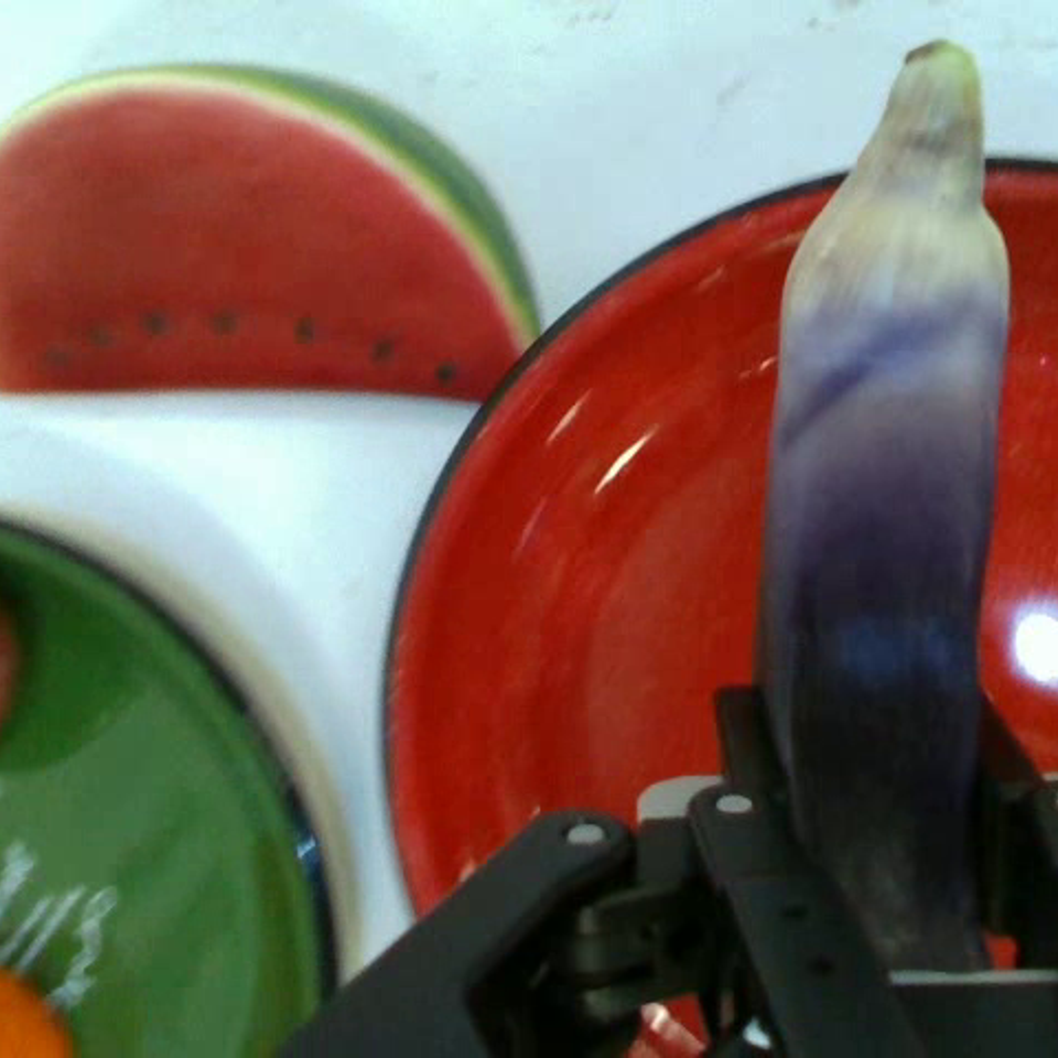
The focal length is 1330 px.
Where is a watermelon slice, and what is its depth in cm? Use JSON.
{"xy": [166, 225], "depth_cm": 32.5}
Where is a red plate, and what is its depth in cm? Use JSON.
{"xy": [574, 618], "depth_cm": 32.0}
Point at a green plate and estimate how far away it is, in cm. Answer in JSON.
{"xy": [122, 849], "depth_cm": 34.6}
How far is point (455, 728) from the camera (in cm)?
31.2
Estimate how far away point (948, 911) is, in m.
0.152
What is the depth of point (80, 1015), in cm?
34.8
